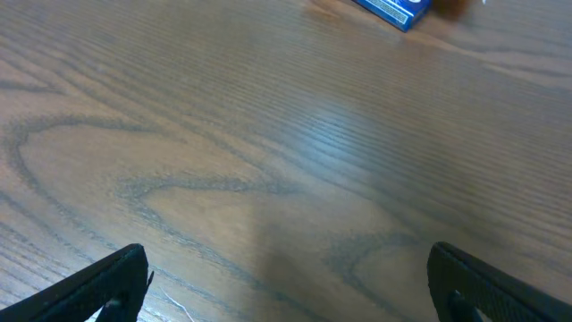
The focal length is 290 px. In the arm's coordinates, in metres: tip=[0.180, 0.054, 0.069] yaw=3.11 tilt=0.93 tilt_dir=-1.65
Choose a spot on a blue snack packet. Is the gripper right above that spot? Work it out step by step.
Blue snack packet: at (402, 12)
Where the gripper would land: (274, 287)
Error right in the image ≈ 0.107 m
Error up in the image ≈ 0.222 m
Image right, in the arm's axes = (cos(yaw), sin(yaw)) = (cos(3.11), sin(3.11)) = (-1.000, 0.032)
Image up, in the arm's axes = (-sin(yaw), cos(yaw)) = (-0.032, -1.000)
Move = error right × image right + error up × image up = 0.107 × (-1.000, 0.032) + 0.222 × (-0.032, -1.000) = (-0.114, -0.219) m
New position = tip + move = (0.180, 0.054) + (-0.114, -0.219) = (0.066, -0.165) m
Length of the move = √((-0.114)² + (-0.219)²) = 0.247 m
Lined up (within 0.02 m)? 0.247 ≥ 0.02, so no
